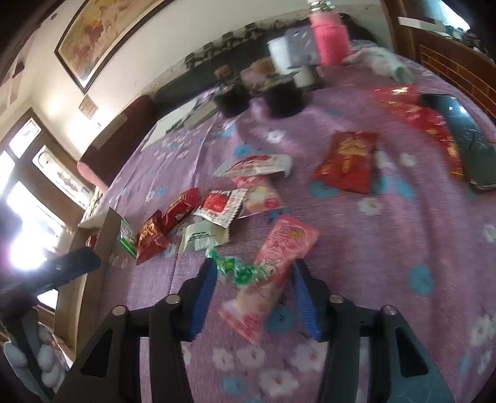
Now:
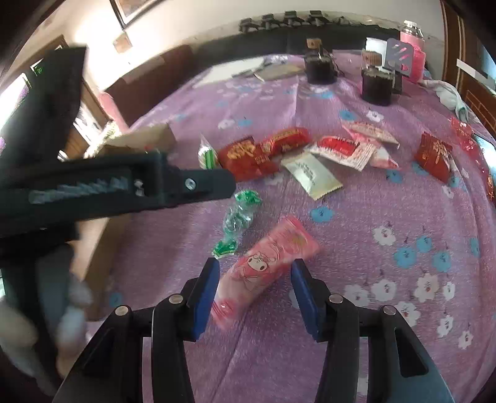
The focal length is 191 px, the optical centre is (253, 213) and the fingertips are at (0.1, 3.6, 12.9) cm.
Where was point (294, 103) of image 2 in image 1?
[198, 155]
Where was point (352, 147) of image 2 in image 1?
[225, 199]
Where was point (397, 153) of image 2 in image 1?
[290, 181]
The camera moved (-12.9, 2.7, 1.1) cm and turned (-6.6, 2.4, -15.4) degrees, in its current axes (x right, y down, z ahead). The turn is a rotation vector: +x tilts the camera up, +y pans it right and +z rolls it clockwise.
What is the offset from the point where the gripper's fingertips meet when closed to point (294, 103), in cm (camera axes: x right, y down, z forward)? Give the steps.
Same point in image 1: (198, 155)
Lens distortion: too large to triangulate
Depth by eye ≈ 25.7 cm
Right of the camera ≈ 6.4 cm
Down from the camera ≈ -17.2 cm
Offset = (right, down, depth) − fingertips = (6.4, -17.2, 25.7) − (0.1, 3.6, 12.9) = (6.3, -20.8, 12.8) cm
If I closed now, would that point be between the fingertips? no
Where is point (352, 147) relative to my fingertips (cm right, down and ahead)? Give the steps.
Same point in image 1: (225, 199)
Lens distortion: too large to triangulate
Depth by eye ≈ 16.7 cm
Right of the camera ≈ 10.1 cm
Down from the camera ≈ -6.7 cm
Offset = (right, down, depth) − fingertips = (10.1, -6.7, 16.7) − (0.1, 3.6, 12.9) = (10.0, -10.3, 3.8) cm
If I closed now, would that point be between the fingertips? no
